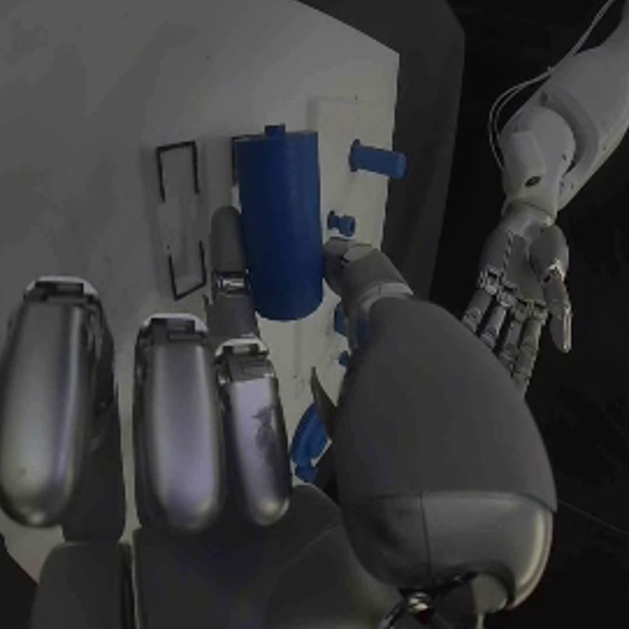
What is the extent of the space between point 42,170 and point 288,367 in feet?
0.690

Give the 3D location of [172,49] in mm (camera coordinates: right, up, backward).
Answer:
(-60, 92, -107)

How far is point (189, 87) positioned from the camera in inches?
4.68

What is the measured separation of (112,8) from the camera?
8.1 centimetres

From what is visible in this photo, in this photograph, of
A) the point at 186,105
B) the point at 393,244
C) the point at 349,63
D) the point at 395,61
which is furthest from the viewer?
the point at 393,244

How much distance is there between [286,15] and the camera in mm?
152

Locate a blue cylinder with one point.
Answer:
(282, 223)

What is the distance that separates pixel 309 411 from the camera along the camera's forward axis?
31.1 cm

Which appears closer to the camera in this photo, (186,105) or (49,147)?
(49,147)

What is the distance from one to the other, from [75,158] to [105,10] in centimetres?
4.8

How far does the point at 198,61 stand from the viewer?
0.119 metres

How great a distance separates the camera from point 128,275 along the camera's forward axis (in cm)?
12.0

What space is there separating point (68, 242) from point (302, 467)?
0.291 metres

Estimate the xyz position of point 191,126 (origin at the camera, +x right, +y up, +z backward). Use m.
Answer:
(-0.056, 0.069, -0.126)

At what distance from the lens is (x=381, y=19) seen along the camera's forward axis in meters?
0.242

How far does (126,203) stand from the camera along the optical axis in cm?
11.1

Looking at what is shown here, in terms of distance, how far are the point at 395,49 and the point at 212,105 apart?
0.804 ft

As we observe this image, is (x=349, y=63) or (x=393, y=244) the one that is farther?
(x=393, y=244)
